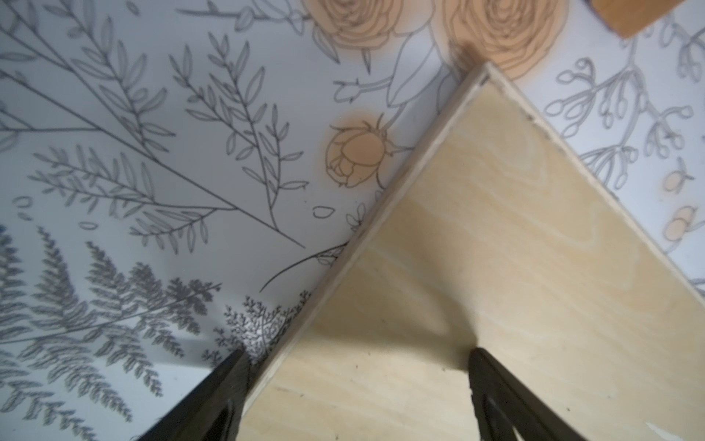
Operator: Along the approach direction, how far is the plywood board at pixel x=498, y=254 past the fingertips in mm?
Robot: 14 mm.
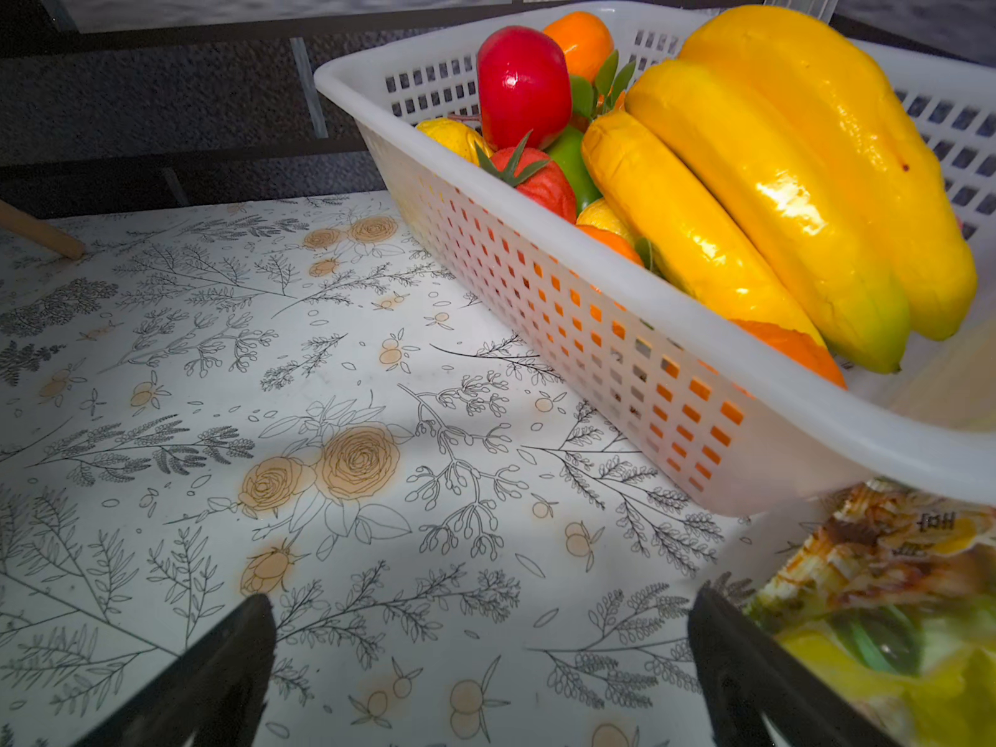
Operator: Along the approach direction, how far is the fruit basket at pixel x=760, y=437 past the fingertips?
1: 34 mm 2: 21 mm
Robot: 1: 34 mm
